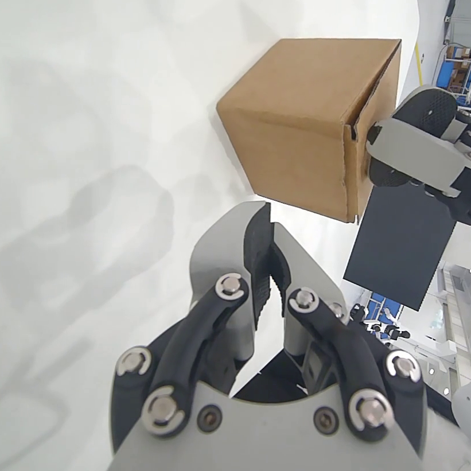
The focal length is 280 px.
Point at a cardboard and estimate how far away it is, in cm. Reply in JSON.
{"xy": [298, 117], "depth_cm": 13.6}
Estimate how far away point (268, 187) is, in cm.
20.7
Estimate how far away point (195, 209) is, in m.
0.178
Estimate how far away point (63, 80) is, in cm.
9.8
